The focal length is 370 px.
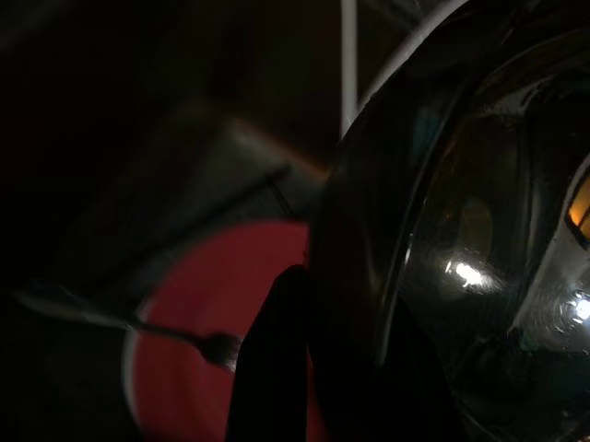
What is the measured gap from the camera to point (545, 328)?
0.149 metres

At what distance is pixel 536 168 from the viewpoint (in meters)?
0.134

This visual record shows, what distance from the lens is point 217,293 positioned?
0.271 m

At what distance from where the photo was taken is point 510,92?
4.51 inches

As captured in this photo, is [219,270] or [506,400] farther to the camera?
[219,270]

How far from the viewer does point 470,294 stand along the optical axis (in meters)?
0.140

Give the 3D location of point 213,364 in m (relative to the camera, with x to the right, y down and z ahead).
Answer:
(-0.058, 0.103, 0.260)

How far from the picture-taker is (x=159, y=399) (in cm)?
24.0

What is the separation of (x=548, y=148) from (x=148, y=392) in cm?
25.3

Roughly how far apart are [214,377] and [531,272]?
0.206 m

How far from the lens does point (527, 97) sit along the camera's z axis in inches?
4.67

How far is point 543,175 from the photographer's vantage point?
13.6 cm

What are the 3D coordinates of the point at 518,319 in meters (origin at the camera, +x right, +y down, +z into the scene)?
(0.088, 0.041, 0.147)

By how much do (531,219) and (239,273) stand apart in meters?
0.196

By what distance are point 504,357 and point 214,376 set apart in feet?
0.611

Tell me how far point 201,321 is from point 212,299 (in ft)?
0.055

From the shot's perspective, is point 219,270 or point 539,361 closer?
point 539,361

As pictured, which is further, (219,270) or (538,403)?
(219,270)

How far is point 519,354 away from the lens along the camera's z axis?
14.8 centimetres

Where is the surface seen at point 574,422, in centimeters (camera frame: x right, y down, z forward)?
(10.7, 7.9, 14.5)
